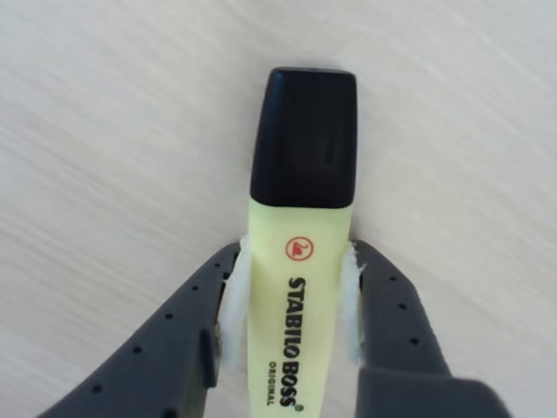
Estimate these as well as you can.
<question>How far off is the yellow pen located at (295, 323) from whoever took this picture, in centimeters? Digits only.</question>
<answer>11.8</answer>
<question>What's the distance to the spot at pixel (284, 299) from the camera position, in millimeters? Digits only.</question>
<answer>114</answer>
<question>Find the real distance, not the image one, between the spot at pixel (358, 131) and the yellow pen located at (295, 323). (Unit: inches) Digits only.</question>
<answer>2.9</answer>
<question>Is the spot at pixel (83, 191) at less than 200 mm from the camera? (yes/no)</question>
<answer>Yes</answer>
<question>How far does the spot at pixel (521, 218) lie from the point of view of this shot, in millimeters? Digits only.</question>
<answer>112</answer>
